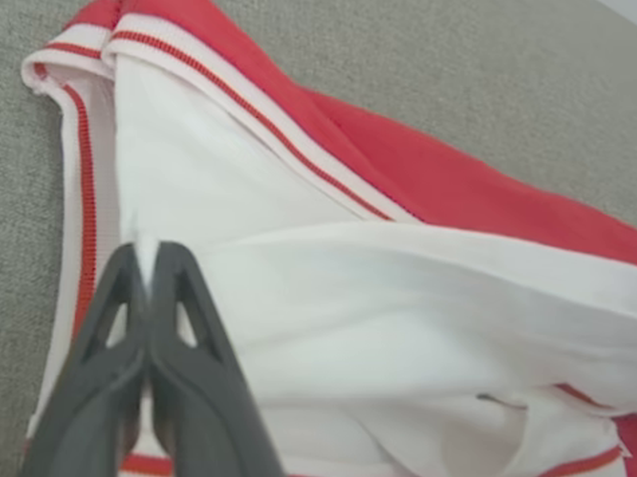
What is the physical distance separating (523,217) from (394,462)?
0.100m

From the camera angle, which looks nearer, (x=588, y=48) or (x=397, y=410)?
(x=397, y=410)

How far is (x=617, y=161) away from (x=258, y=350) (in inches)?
9.22

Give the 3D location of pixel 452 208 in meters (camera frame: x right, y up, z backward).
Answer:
(0.039, 0.009, -0.215)

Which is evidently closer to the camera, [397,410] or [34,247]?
[34,247]

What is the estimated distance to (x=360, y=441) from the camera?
16.2 centimetres

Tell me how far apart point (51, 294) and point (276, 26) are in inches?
5.01

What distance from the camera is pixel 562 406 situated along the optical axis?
184 mm

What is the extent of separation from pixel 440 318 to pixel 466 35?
17.7 cm

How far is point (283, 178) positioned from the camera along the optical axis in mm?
166

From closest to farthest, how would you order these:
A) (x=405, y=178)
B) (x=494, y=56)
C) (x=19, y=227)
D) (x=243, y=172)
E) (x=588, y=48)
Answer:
(x=19, y=227)
(x=243, y=172)
(x=405, y=178)
(x=494, y=56)
(x=588, y=48)

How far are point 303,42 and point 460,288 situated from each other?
107 millimetres

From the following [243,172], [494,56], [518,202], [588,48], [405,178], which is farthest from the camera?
[588,48]

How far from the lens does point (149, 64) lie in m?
0.146

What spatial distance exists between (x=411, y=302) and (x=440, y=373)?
19 mm

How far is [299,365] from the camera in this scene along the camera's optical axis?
0.146 m

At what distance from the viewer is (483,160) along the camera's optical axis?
0.827ft

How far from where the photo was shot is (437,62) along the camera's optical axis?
0.271m

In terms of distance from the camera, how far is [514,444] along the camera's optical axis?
0.175 meters

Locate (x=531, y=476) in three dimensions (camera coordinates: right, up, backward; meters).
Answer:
(0.050, -0.058, -0.183)

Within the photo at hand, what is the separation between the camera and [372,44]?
24.9cm

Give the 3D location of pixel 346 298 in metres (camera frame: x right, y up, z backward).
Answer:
(0.005, -0.013, -0.150)

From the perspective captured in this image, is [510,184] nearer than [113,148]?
No
